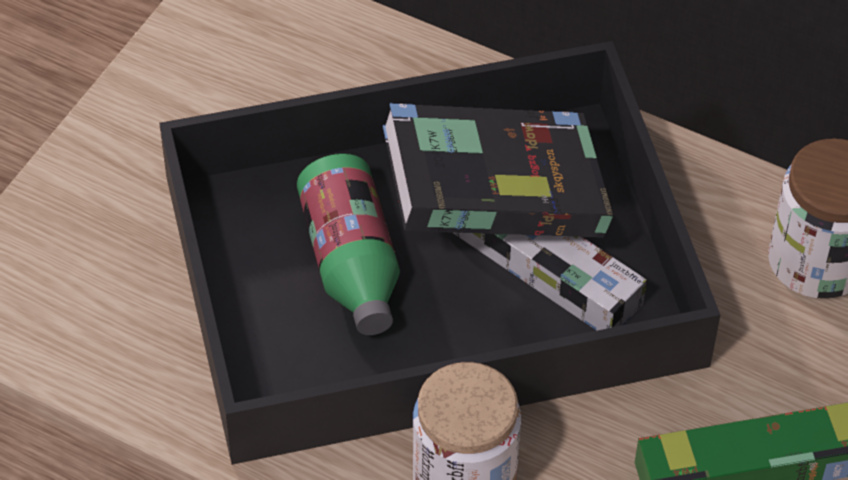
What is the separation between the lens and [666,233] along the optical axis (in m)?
1.886

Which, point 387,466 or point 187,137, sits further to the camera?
point 187,137

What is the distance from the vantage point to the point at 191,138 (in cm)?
193.0

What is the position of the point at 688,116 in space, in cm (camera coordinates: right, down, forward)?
(28.0, -13.1, 239.7)

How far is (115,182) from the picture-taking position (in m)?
1.973

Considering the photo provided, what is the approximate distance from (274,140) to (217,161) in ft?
0.174

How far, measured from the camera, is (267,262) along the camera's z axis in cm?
191.9

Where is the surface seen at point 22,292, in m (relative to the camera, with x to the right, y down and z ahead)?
(-0.337, 0.044, 1.902)

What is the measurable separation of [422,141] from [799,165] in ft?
1.007

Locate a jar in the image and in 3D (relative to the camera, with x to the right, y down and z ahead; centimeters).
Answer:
[466, 425], at (3.2, 13.9, 169.4)

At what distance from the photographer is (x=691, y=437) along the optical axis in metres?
1.777

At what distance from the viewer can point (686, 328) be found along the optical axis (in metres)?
1.806

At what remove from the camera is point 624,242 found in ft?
6.349

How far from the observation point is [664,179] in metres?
1.885

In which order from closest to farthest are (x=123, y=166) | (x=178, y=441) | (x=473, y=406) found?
(x=473, y=406)
(x=178, y=441)
(x=123, y=166)

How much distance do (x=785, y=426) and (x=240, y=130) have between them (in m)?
0.526

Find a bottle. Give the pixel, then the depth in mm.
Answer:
(350, 238), 1856 mm

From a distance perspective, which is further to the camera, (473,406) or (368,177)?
(368,177)

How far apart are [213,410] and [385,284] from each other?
0.568 feet
